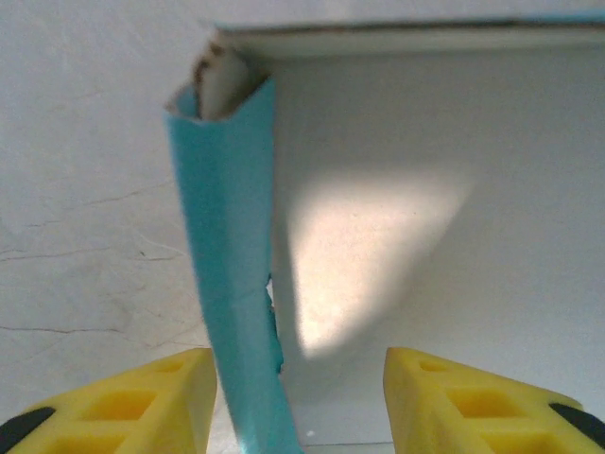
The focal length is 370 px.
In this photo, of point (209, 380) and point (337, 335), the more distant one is point (337, 335).
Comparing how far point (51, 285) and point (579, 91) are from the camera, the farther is point (579, 91).
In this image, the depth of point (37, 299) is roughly 115 mm.
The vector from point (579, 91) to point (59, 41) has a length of 197 mm.
